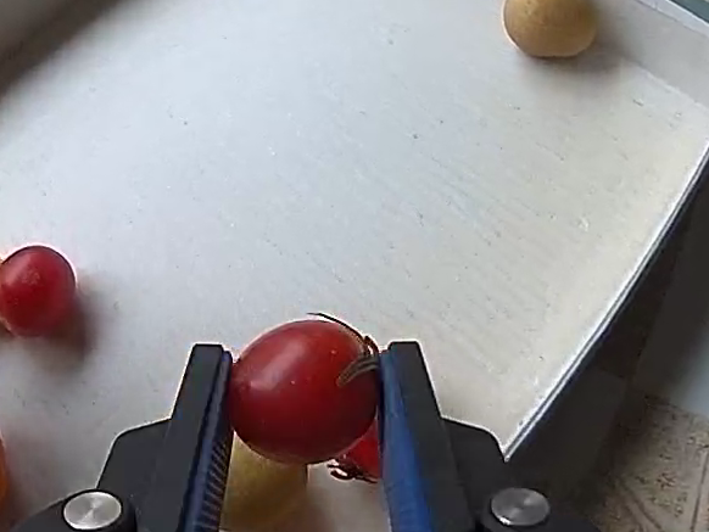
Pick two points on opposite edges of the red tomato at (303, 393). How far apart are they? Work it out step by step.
Real size ≈ 2.3 cm
Edges: (303, 318), (303, 464)
Size in pixels = 464 - 318 = 146 px
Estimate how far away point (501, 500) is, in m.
0.08
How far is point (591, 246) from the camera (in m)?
0.18
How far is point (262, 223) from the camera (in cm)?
19.7
